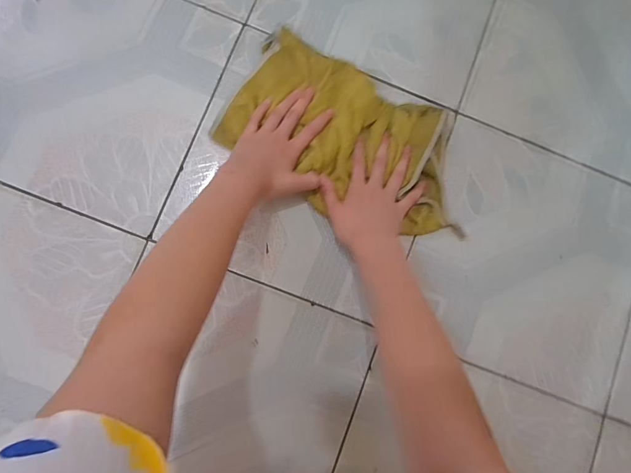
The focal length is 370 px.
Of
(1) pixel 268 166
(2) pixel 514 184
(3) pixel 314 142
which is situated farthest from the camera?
(2) pixel 514 184

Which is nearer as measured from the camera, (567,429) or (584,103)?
(567,429)

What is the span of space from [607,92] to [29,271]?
0.783 metres

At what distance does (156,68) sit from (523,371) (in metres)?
0.597

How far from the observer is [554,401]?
1.582 ft

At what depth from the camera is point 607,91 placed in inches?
21.21

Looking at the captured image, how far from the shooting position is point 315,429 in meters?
0.441

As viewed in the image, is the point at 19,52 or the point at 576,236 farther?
the point at 576,236

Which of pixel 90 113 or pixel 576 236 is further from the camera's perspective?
pixel 576 236

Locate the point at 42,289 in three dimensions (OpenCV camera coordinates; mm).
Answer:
(-312, 61, 412)

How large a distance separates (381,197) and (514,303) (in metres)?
0.225

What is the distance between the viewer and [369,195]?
1.473 feet

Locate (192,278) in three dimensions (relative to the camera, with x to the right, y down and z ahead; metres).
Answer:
(-0.086, 0.029, 0.258)

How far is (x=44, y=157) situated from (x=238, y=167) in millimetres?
247

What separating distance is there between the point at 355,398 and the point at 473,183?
1.020 feet

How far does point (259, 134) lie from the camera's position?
1.447ft

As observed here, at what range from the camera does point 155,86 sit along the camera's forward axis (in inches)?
17.98

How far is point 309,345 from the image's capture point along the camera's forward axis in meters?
0.448

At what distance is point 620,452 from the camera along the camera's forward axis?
482mm

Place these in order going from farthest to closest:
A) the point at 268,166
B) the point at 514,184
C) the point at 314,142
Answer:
the point at 514,184 > the point at 314,142 > the point at 268,166

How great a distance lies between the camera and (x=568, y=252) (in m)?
0.504

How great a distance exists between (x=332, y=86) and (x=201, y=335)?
339mm

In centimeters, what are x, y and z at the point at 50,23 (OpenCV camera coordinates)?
(-32.8, -26.4, 44.7)
